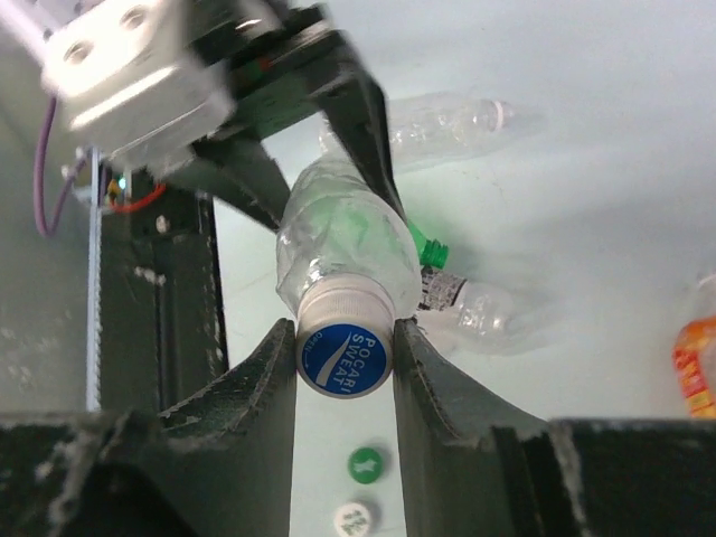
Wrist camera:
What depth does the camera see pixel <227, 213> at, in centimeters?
Estimated at 52.1 cm.
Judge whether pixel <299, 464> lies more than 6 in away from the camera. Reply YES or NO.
NO
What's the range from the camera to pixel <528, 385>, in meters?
Looks like 0.445 m.
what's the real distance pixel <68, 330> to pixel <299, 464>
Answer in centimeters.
They're about 49.5 cm apart.
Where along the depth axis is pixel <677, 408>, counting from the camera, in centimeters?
Roughly 43.5 cm.
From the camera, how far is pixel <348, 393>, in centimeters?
Its depth is about 13.6 cm.
